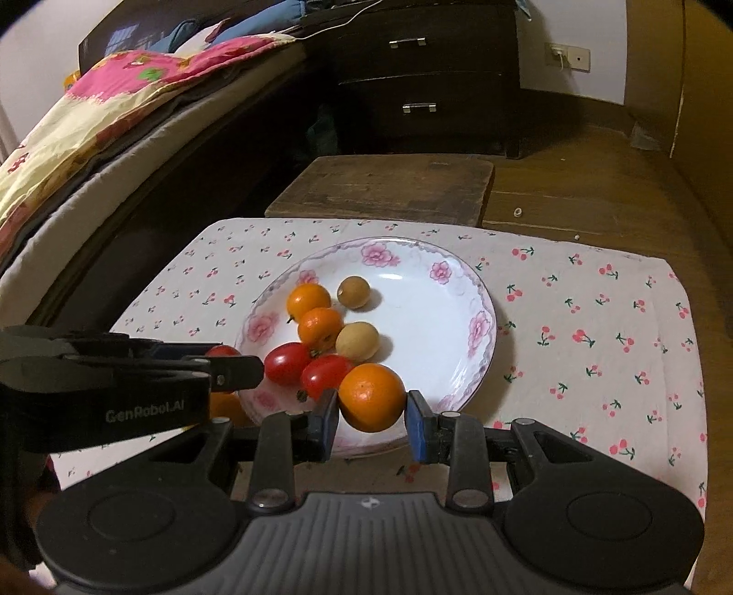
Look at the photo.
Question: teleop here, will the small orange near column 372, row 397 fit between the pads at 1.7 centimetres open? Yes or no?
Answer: no

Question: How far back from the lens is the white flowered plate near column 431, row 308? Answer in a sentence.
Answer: In camera coordinates, the white flowered plate near column 431, row 308 has a depth of 25.6 centimetres.

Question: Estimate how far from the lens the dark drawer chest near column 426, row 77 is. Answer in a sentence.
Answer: The dark drawer chest near column 426, row 77 appears at a camera distance of 72.7 centimetres.

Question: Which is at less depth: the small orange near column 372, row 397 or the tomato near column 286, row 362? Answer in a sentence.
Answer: Between the small orange near column 372, row 397 and the tomato near column 286, row 362, the one more in the foreground is the small orange.

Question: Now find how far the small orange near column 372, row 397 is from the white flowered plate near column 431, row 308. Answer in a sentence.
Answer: The estimated distance from the small orange near column 372, row 397 to the white flowered plate near column 431, row 308 is 13.7 centimetres.

